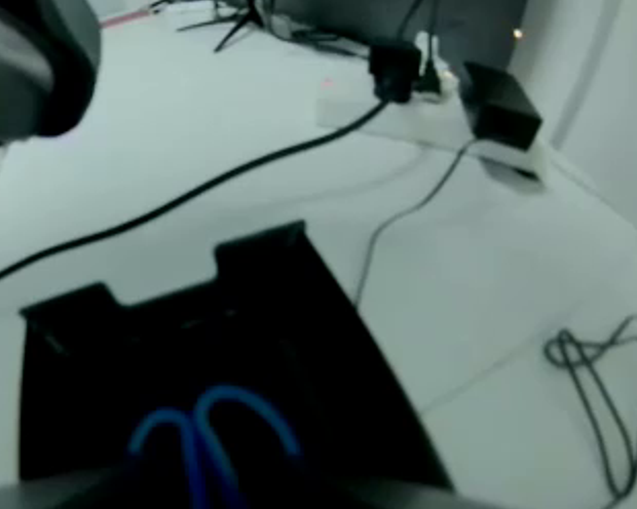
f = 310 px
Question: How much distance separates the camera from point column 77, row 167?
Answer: 24.3 cm, roughly.

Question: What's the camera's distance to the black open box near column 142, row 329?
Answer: That's 12.8 cm.

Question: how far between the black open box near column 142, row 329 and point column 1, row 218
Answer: My estimate is 22.3 cm.

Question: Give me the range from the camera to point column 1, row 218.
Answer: Around 18.8 cm.

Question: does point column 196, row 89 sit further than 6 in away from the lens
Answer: yes

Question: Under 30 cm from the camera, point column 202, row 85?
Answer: no

